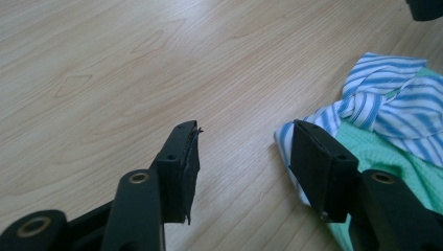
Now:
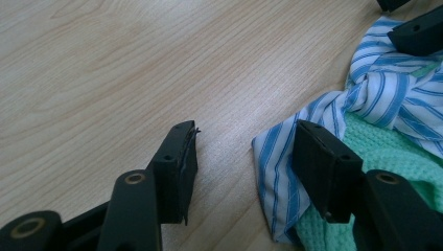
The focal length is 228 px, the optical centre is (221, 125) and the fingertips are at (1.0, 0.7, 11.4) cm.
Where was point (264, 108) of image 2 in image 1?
[282, 119]
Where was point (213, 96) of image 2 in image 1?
[246, 110]
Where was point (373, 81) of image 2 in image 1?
[358, 97]
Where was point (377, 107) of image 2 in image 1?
[361, 114]
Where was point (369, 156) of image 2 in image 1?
[357, 149]
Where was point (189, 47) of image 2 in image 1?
[229, 75]
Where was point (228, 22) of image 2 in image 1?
[256, 58]
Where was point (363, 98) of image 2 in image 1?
[351, 107]
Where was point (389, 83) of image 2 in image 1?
[369, 98]
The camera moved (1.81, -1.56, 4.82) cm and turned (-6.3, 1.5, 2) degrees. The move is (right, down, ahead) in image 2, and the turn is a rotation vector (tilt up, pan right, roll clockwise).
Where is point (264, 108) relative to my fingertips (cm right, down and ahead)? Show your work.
Match in image 1: (282, 119)
Lens distortion: small
With the camera's turn undone = (282, 119) rotated by (6.3, -1.5, -2) degrees = (276, 92)
Shift in y = 92 - 108 = -16 px
Pixels from centre = 92 - 125 = -33 px
Depth = (focal length * move down - pixels from centre * move ahead) / shift = (228 * (-1.56) - (-33) * 4.82) / (-16) = (-355.68 - (-159.06)) / (-16) = -196.62 / (-16) = 12.3 cm
Right of the camera = (x - centre x) * depth / focal length = (264 - 221) * 12.3 / 228 = 2.3 cm
Down from the camera = (y - centre y) * depth / focal length = (108 - 125) * 12.3 / 228 = -0.9 cm
Offset = (right, down, depth) - fingertips = (2.3, -0.9, 12.3) - (1.0, 0.7, 11.4) = (1.3, -1.6, 0.9) cm
Would the fingertips close on that exact spot? maybe
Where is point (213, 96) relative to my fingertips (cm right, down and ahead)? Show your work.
Match in image 1: (246, 110)
Lens distortion: small
With the camera's turn undone = (246, 110) rotated by (6.3, -1.5, -2) degrees = (239, 84)
Shift in x = 239 - 213 = 26 px
Pixels from centre = 239 - 221 = 18 px
Depth = (focal length * move right - pixels from centre * move ahead) / shift = (228 * 1.81 - 18 * 4.82) / 26 = (412.68 - 86.76) / 26 = 325.92 / 26 = 12.5 cm
Right of the camera = (x - centre x) * depth / focal length = (213 - 221) * 12.5 / 228 = -0.4 cm
Down from the camera = (y - centre y) * depth / focal length = (96 - 125) * 12.5 / 228 = -1.6 cm
Offset = (right, down, depth) - fingertips = (-0.4, -1.6, 12.5) - (1.0, 0.7, 11.4) = (-1.4, -2.3, 1.1) cm
Would the fingertips close on that exact spot? no
